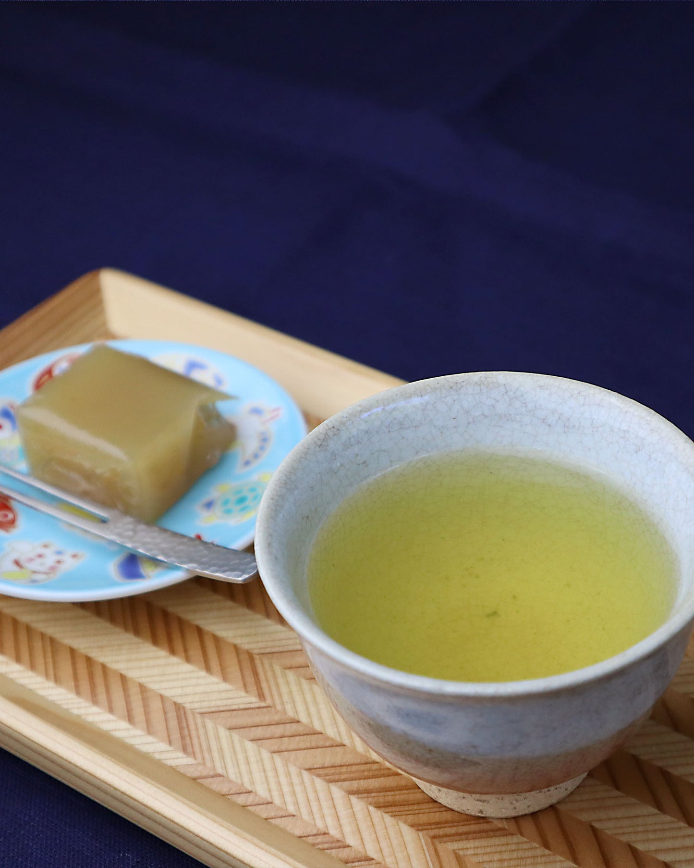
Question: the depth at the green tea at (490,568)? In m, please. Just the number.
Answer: 0.389

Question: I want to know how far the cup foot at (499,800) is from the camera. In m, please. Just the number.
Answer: 0.374

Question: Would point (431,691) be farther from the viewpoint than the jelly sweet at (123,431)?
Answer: no

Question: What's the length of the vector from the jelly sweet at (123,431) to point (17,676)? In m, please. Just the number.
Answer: 0.082

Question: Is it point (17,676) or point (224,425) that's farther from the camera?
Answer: point (224,425)

